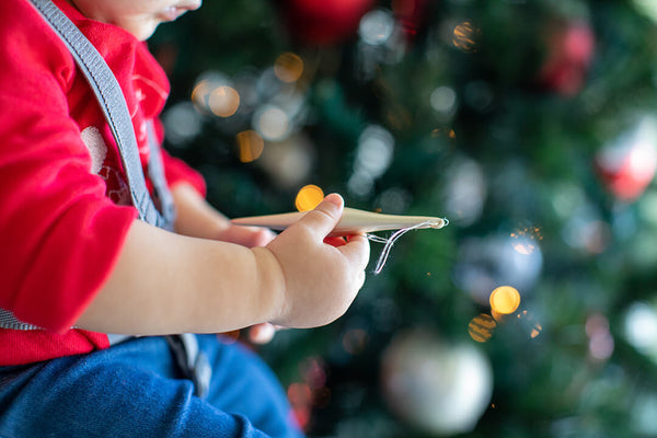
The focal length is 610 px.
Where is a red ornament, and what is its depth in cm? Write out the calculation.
Location: (567, 57)
Endpoints: (557, 92), (579, 21)
Size in pixels = √((579 − 557)² + (92 − 21)²) = 74 px
True size ≈ 6.2 cm
Distance = focal length × true size ÷ size in pixels = 610 × 6.2 ÷ 74 = 51.1 cm
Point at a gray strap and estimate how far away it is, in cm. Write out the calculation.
Location: (160, 180)
Endpoints: (148, 123), (170, 229)
Size in pixels = √((170 − 148)² + (229 − 123)²) = 108 px
True size ≈ 6.8 cm
Distance = focal length × true size ÷ size in pixels = 610 × 6.8 ÷ 108 = 38.4 cm
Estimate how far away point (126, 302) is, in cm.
26.2
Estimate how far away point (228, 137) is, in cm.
53.0
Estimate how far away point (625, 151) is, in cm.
57.6
